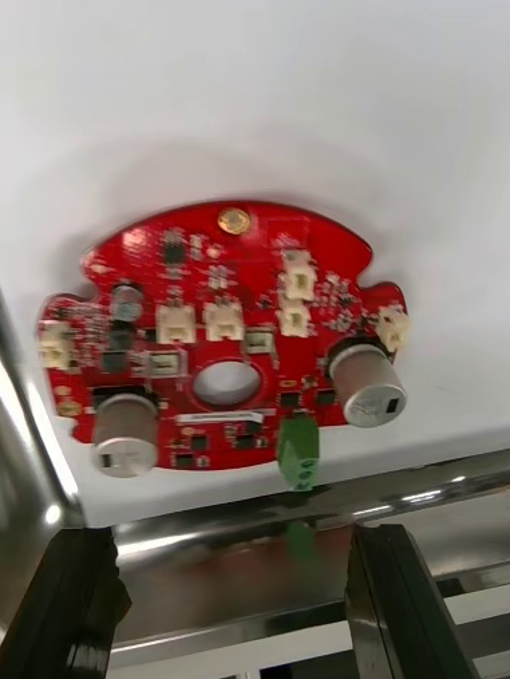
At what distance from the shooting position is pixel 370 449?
0.572 feet

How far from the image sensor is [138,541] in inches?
6.77

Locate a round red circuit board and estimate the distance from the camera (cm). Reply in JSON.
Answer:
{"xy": [225, 342], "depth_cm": 13.2}

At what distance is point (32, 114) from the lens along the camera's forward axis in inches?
4.19

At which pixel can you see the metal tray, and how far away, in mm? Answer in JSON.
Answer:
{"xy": [329, 506], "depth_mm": 176}

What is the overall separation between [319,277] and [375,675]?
3.02 inches

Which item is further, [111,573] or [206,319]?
[206,319]

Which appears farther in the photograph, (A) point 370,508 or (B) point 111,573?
(A) point 370,508

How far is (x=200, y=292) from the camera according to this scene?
0.394 ft

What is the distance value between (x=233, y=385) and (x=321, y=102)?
76 millimetres

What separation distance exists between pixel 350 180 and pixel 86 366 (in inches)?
3.12

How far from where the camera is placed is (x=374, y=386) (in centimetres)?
12.9

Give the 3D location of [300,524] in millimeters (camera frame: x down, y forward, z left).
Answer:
(59, 174, -14)

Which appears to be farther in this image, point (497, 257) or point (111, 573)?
point (497, 257)

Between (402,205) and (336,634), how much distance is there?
0.605 ft

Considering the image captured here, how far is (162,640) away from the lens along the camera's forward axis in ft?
0.510

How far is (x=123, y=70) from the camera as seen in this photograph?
10.5 cm

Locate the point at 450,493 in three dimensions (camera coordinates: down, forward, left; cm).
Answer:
(5.0, 17.7, -6.3)

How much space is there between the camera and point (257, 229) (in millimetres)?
113
